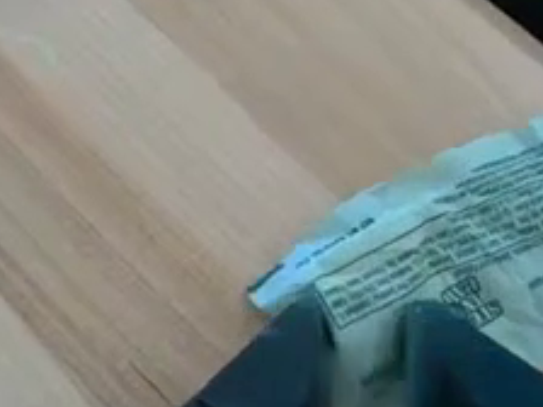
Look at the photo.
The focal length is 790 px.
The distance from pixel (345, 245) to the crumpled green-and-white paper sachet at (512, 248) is 2.3 centimetres.
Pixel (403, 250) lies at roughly 10.3 centimetres from the camera.
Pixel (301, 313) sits 10.0 centimetres from the camera.
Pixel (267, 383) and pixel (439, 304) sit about 3.1 centimetres from each other.
